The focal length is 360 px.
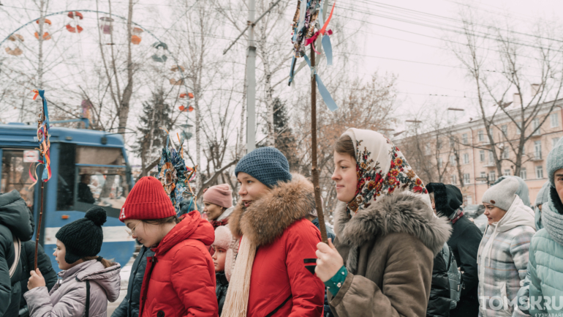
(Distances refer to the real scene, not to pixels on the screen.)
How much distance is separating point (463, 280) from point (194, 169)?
2.69 m

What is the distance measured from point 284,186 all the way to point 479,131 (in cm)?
4718

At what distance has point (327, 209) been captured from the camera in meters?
14.1

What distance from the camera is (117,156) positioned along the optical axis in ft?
25.4

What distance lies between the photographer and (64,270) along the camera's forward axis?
2662 millimetres

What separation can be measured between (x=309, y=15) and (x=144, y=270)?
1.91 m

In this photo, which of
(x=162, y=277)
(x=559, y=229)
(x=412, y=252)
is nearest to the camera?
(x=412, y=252)

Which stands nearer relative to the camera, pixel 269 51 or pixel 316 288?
pixel 316 288

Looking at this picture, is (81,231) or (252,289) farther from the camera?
(81,231)

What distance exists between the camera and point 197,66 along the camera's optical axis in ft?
43.9

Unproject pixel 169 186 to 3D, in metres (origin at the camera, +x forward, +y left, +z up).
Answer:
(3.25, 1.00, -0.25)

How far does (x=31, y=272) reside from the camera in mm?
2383

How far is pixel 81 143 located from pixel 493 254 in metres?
7.33

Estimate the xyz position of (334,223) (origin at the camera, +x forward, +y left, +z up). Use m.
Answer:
(1.82, -0.27, -0.33)

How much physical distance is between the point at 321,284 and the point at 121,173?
6941 mm

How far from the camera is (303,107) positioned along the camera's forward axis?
14.8 meters

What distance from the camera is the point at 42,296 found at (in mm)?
2303

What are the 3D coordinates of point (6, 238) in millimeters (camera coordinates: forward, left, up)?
(2430, 1844, -534)

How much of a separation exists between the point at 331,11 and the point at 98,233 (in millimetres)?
2346

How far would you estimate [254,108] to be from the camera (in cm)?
842

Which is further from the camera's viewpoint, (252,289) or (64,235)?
(64,235)

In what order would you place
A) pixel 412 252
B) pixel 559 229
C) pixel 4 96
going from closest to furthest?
pixel 412 252, pixel 559 229, pixel 4 96

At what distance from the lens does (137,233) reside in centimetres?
224
